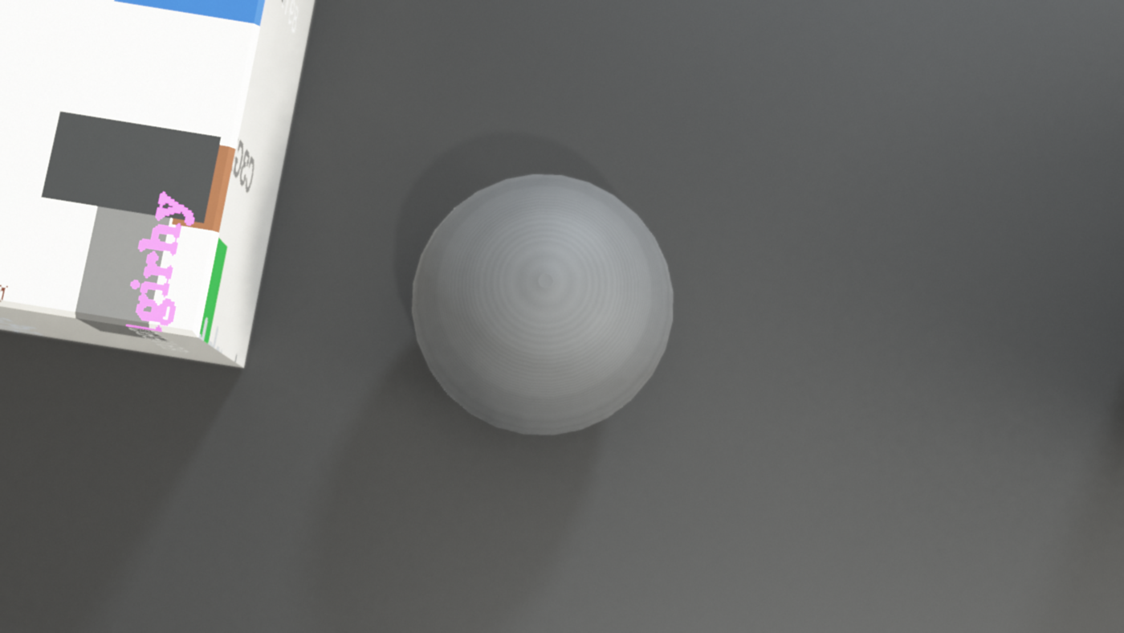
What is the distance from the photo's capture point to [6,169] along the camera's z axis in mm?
204

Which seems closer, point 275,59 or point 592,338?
point 592,338

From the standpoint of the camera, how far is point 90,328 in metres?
0.213

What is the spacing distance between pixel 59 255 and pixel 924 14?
0.149m

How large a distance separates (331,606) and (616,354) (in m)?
0.066

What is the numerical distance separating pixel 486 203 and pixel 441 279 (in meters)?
0.013

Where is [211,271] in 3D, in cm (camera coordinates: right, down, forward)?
(-5.0, -0.6, 20.4)

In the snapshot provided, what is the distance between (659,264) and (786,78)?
0.179 feet

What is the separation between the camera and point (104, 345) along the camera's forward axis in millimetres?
236

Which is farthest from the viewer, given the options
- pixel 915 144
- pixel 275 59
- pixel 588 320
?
pixel 915 144

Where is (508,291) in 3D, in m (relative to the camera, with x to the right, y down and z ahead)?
(-0.007, -0.004, 0.201)

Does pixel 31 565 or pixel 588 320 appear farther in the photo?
pixel 31 565

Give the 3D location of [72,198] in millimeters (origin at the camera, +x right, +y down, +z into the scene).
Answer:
(-69, -17, 204)

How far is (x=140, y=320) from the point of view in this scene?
202mm

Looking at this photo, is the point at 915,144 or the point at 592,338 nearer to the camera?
the point at 592,338

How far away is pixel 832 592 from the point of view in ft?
0.770

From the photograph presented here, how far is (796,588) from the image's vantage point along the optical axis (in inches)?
9.24

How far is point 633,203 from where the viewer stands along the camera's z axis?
24.4 centimetres

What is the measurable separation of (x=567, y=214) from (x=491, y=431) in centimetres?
4.8

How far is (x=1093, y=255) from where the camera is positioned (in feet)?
0.805

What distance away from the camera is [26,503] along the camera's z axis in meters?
0.233

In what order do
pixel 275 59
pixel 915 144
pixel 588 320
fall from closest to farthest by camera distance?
pixel 588 320, pixel 275 59, pixel 915 144
